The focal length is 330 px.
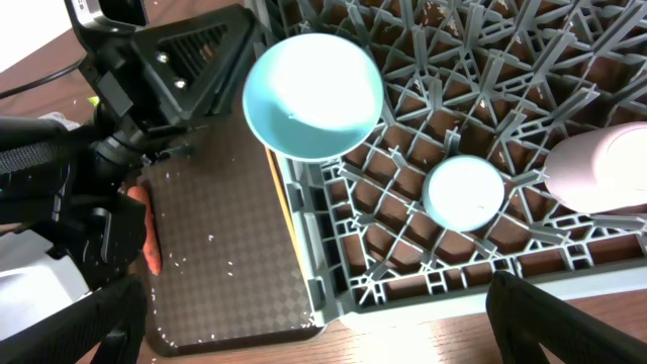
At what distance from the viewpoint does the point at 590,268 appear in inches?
11.96

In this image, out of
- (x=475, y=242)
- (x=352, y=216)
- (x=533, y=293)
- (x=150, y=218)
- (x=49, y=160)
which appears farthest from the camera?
(x=150, y=218)

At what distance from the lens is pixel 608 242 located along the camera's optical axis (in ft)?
1.018

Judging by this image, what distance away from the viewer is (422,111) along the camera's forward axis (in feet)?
1.216

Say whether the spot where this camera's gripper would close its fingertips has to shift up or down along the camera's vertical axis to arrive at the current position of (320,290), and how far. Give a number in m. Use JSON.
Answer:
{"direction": "down", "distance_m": 0.073}

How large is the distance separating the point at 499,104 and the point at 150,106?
33.5cm

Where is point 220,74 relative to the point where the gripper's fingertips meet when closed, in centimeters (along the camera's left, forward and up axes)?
(6.8, 13.0, 10.7)

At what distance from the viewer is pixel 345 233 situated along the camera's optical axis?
15.56 inches

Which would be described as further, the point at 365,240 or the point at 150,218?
the point at 150,218

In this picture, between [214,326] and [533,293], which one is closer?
[533,293]

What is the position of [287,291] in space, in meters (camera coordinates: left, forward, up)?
(0.042, 0.418, -0.142)

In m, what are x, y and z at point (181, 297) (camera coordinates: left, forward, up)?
(0.201, 0.473, -0.170)

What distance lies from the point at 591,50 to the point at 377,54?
0.214 meters

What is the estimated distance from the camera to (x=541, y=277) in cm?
31.7

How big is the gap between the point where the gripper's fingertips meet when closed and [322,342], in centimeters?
34.6

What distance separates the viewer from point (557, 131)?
325 mm

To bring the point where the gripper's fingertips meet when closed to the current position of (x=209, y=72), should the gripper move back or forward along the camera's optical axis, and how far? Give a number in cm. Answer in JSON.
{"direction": "forward", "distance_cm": 12.3}

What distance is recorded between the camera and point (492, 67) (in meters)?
0.289

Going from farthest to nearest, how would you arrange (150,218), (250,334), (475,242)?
1. (150,218)
2. (250,334)
3. (475,242)

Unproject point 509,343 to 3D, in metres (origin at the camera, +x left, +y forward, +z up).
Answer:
(-0.048, 0.083, -0.042)

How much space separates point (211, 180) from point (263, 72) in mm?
228

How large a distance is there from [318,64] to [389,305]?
10.31 inches

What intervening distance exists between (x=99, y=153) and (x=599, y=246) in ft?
1.473

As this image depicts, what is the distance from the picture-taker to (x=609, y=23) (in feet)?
1.049

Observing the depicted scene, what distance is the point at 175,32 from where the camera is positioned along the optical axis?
0.704 ft

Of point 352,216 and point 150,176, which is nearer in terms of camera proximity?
point 352,216

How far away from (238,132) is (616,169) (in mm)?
407
